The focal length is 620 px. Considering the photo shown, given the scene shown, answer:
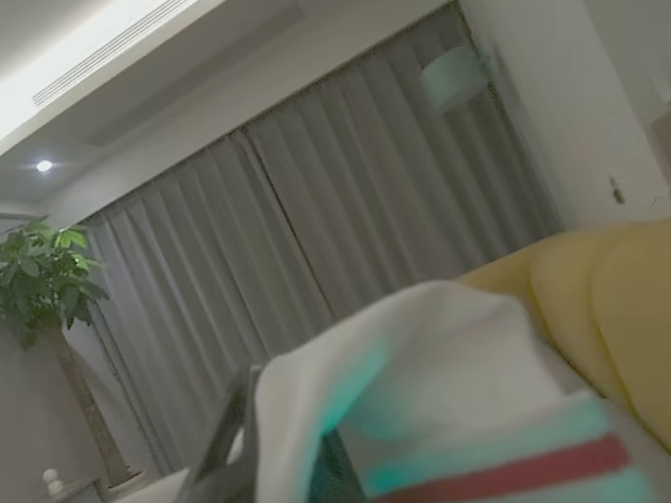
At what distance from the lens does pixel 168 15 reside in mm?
2719

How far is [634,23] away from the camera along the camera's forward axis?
5.095ft

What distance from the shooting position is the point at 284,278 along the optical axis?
3536mm

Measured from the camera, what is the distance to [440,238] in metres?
3.45

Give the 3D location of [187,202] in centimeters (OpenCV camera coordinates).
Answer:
(-86.1, -28.3, 357.7)

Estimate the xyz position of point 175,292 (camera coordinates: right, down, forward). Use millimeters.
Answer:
(-947, 241, 3593)

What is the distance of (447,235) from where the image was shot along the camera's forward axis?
344.3cm

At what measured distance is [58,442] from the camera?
3.17 m

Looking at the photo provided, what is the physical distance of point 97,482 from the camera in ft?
10.63

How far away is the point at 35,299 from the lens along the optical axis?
10.437 ft

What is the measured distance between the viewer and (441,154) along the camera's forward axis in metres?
3.45
